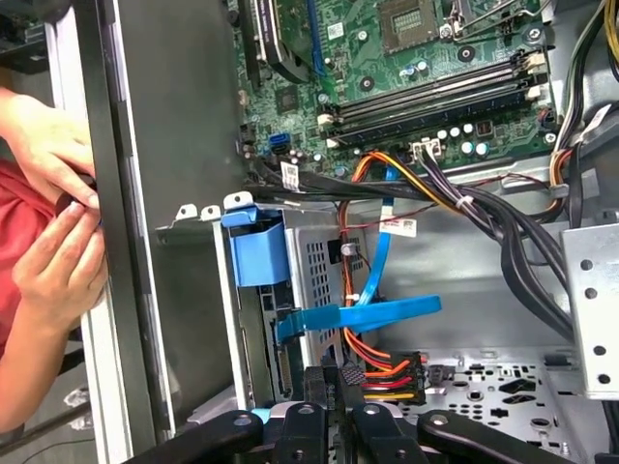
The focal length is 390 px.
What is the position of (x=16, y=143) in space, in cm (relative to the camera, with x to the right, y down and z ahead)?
(-33.0, -10.6, 43.1)

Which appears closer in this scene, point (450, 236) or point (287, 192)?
point (287, 192)

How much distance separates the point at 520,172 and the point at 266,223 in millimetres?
193

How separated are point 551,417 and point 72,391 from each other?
202.6cm

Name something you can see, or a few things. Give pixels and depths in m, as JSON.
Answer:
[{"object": "motherboard", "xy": [426, 58], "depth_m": 0.290}]

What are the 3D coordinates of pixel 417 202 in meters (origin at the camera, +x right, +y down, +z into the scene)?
(0.085, -0.026, 0.295)

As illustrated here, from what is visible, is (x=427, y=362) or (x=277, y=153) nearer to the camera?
(x=427, y=362)

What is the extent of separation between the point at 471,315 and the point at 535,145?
0.440 ft

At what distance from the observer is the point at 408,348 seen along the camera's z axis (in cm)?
32.4

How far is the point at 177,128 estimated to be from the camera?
0.858 feet

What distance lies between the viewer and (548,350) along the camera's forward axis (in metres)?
0.278

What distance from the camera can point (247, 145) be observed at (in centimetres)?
34.6

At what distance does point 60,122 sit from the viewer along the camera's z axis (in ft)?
1.428

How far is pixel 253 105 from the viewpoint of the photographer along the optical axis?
0.353 m

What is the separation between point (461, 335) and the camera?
1.001ft

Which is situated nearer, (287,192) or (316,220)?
(316,220)

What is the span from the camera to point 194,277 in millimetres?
270

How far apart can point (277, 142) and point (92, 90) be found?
15.5 cm
